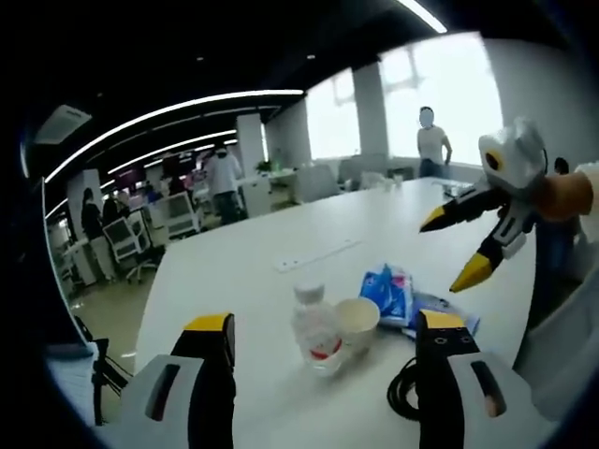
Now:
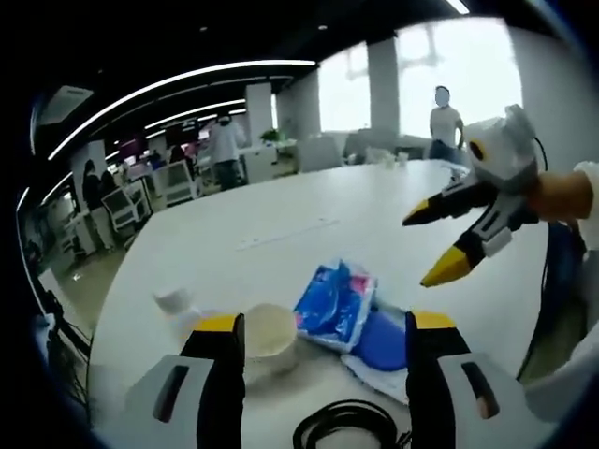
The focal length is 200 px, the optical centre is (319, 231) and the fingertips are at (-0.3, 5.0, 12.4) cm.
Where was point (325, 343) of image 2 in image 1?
[389, 322]
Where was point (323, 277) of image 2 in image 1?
[370, 280]
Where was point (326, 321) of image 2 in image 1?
[387, 307]
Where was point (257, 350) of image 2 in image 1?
[353, 327]
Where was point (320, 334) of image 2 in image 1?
[385, 316]
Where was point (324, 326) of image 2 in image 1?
[386, 311]
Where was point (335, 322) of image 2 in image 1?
[391, 308]
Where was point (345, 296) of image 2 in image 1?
[393, 289]
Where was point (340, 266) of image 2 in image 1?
[384, 268]
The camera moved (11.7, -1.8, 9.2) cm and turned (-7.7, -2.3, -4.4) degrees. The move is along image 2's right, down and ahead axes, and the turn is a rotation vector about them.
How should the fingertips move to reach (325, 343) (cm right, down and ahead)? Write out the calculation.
In image 1: (389, 322)
Lens distortion: too large to triangulate
Depth by eye ≈ 21.9 cm
Right of the camera ≈ 0.8 cm
Down from the camera ≈ 13.9 cm
From the fingertips = (right, down, depth) - fingertips = (0.8, 13.9, 21.9) - (-0.3, 5.0, 12.4) = (1.1, 8.9, 9.5) cm
Between the fingers? no
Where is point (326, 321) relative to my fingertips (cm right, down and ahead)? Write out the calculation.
In image 1: (387, 307)
Lens distortion: too large to triangulate
Depth by eye ≈ 24.4 cm
Right of the camera ≈ 0.9 cm
Down from the camera ≈ 11.9 cm
From the fingertips = (right, down, depth) - fingertips = (0.9, 11.9, 24.4) - (-0.3, 5.0, 12.4) = (1.2, 6.9, 12.0) cm
Between the fingers? no
